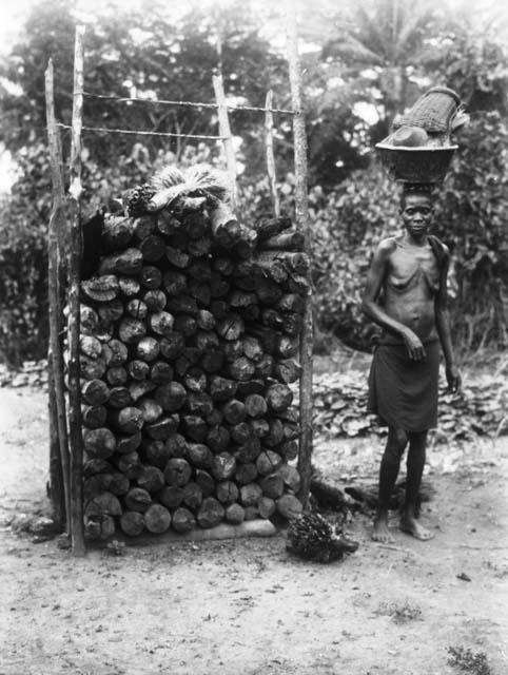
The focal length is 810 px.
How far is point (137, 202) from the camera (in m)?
4.715
